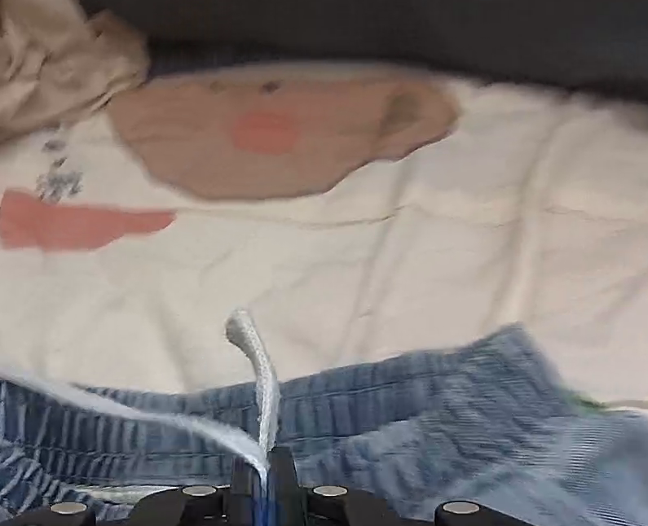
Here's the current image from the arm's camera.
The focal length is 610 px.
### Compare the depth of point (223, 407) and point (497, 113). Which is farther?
Point (497, 113), I'd say.

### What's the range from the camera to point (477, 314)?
0.255 m, roughly.

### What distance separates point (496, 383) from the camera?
Somewhere near 0.204 m.

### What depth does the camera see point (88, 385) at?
It's roughly 0.248 m from the lens.

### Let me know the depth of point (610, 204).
Roughly 0.288 m.

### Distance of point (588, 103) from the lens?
0.324 m or so.

